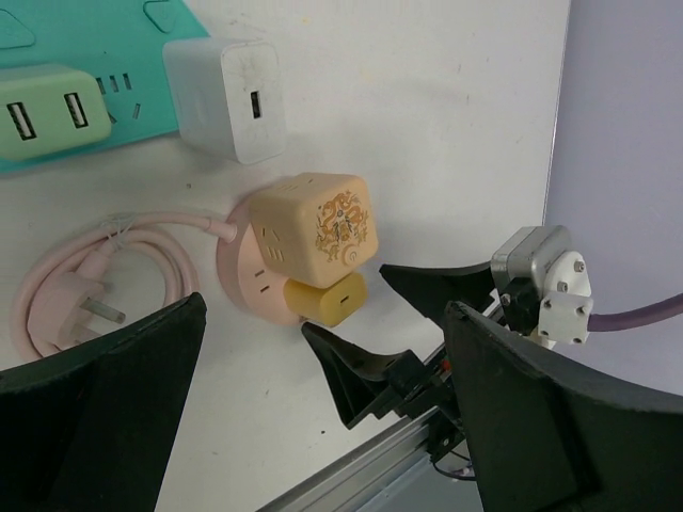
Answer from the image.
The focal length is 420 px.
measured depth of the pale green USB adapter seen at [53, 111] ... 15.0 cm
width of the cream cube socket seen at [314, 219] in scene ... 7.6 cm
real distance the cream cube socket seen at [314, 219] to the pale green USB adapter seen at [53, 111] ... 12.8 cm
